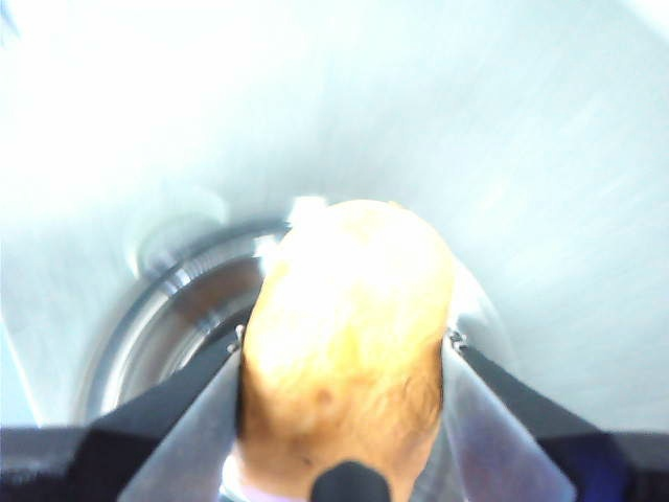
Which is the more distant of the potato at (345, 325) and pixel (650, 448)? The potato at (345, 325)
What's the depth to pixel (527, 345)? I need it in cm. 40.7 cm
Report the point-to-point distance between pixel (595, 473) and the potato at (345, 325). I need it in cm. 6.2 cm
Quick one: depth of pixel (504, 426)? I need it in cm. 10.8 cm
